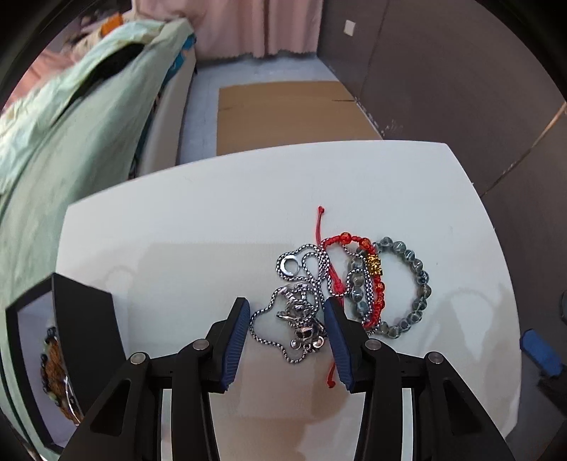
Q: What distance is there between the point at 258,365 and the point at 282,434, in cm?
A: About 5.1 centimeters.
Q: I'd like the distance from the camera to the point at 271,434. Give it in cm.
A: 9.7 centimeters.
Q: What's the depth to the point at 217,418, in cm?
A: Roughly 9.9 centimeters from the viewpoint.
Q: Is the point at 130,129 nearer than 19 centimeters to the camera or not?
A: no
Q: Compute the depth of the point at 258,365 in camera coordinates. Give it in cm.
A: Roughly 11.4 centimeters from the viewpoint.
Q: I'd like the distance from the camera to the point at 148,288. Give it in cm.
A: It's roughly 12.5 centimeters from the lens.
